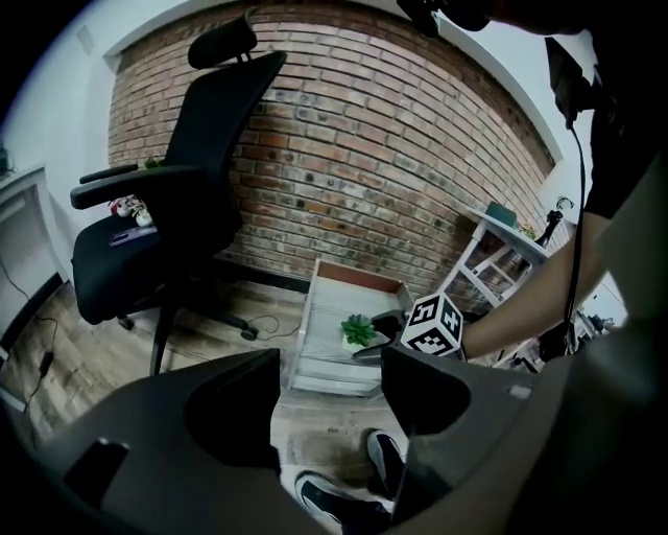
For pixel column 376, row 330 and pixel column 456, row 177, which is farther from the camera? pixel column 456, row 177
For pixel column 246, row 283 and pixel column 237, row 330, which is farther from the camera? pixel column 246, row 283
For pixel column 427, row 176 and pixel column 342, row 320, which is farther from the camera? pixel column 427, row 176
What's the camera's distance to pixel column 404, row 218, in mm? 700 millimeters
